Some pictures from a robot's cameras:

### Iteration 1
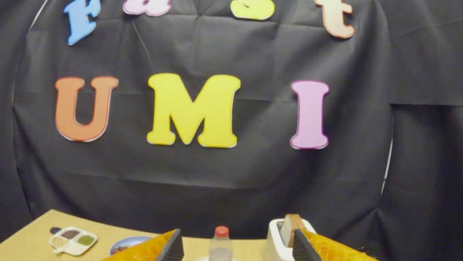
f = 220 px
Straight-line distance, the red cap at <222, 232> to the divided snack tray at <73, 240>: 22 inches.
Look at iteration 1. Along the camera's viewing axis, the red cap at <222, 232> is 17 inches out.

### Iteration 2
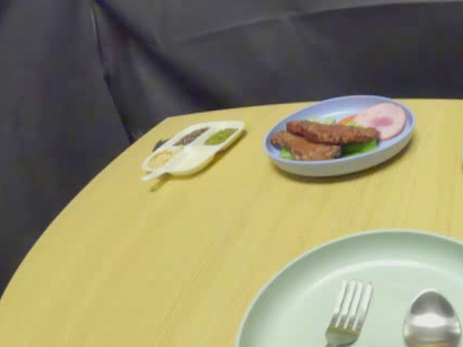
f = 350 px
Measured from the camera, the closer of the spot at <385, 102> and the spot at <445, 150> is the spot at <445, 150>.

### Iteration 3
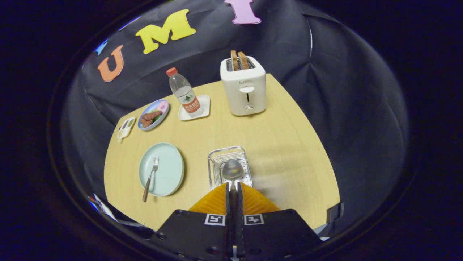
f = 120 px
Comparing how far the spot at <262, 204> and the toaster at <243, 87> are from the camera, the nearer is the spot at <262, 204>.

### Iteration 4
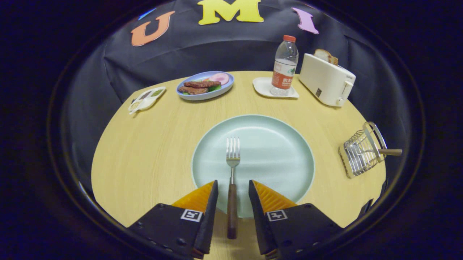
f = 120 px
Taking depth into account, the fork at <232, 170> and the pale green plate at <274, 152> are 3 inches apart.

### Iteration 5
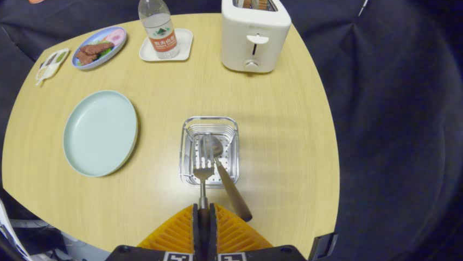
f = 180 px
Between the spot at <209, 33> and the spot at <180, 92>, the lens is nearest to the spot at <180, 92>.
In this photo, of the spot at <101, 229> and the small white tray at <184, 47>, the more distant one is the small white tray at <184, 47>.
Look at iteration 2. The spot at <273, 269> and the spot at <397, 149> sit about 8 inches from each other.
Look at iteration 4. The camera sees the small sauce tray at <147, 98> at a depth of 14 inches.
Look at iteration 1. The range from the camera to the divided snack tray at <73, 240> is 20 inches.
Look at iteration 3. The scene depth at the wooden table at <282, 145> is 12 inches.
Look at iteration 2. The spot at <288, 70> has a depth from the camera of 29 inches.
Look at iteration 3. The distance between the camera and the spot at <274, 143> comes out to 13 inches.
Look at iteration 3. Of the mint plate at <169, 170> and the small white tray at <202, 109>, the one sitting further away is the small white tray.
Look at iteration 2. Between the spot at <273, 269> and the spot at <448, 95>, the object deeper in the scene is the spot at <448, 95>.
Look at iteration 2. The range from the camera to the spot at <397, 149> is 15 inches.
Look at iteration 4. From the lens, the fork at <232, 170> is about 7 inches away.
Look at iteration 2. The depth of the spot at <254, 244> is 14 inches.
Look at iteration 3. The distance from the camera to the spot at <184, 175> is 12 inches.
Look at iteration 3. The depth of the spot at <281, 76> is 25 inches.
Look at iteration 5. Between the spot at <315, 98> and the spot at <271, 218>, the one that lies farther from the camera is the spot at <315, 98>.
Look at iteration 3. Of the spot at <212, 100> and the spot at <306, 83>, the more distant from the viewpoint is the spot at <306, 83>.
